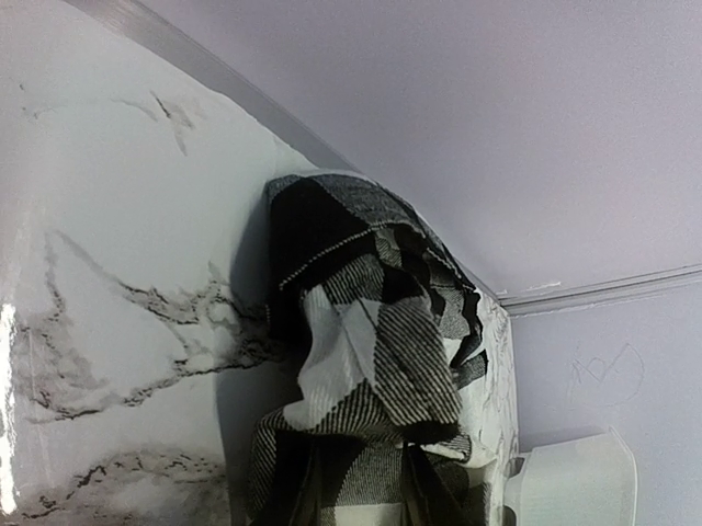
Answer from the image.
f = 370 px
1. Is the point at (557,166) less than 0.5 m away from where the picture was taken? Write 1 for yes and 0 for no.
1
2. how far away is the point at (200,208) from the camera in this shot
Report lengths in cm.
9.2 cm
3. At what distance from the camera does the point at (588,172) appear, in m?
0.212 m
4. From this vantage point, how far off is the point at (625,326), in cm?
55.4 cm
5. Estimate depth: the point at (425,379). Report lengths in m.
0.077 m
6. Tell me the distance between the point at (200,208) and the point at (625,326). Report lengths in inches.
28.2 in
